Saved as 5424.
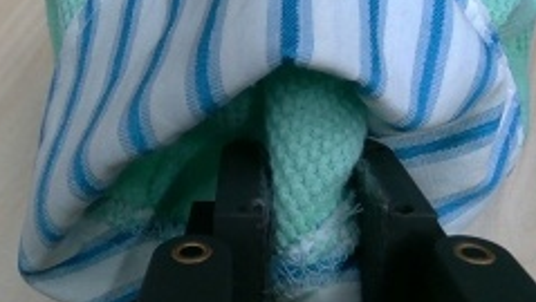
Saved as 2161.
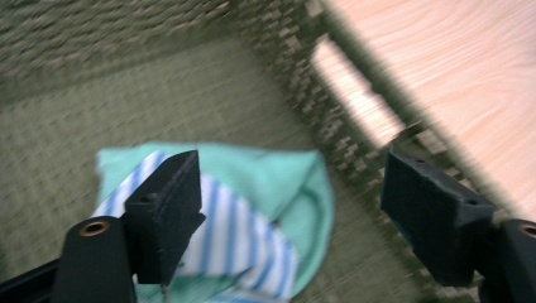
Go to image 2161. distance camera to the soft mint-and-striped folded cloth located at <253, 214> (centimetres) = 20.4
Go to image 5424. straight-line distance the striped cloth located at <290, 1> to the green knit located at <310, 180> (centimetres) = 3.2
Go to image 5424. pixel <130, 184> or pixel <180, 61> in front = pixel <180, 61>
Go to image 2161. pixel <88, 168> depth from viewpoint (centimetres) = 22.4
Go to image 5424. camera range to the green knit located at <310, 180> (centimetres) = 8.8
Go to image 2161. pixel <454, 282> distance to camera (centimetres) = 6.9
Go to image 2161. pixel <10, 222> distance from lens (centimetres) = 20.1
